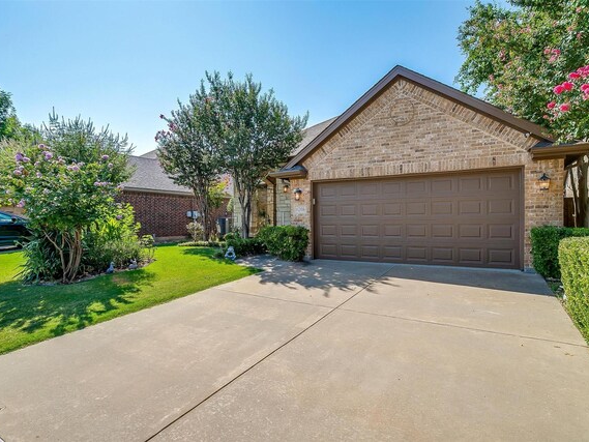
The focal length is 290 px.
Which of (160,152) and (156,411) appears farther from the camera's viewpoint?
(160,152)

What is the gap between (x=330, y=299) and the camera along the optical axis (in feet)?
16.3

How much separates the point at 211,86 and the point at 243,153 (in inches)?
128

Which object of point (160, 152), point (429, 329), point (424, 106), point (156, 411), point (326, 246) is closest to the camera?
point (156, 411)

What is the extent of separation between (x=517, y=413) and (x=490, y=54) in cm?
1049

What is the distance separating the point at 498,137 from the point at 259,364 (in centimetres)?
742

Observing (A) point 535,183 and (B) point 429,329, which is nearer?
(B) point 429,329

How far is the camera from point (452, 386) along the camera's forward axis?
242cm

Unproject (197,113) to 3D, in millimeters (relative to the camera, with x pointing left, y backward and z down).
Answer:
(3790, -11358, -4213)

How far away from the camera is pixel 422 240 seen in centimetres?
771

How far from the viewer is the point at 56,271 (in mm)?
6786

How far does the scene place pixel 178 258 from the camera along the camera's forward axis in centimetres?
947

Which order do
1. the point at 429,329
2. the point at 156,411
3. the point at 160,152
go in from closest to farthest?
the point at 156,411 → the point at 429,329 → the point at 160,152

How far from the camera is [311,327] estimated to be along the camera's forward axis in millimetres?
3783

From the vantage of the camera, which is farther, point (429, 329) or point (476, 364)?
point (429, 329)

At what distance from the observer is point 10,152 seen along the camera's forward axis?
10089 mm

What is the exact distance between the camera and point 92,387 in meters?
2.61

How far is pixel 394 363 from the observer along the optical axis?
111 inches

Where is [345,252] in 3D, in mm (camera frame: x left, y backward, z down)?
(-1567, -8791, 950)

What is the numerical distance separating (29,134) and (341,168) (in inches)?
527

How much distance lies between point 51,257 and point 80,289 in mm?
1619

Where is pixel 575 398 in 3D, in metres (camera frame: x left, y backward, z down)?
(-2.24, -2.22, 1.41)

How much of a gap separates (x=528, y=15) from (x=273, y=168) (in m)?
8.77
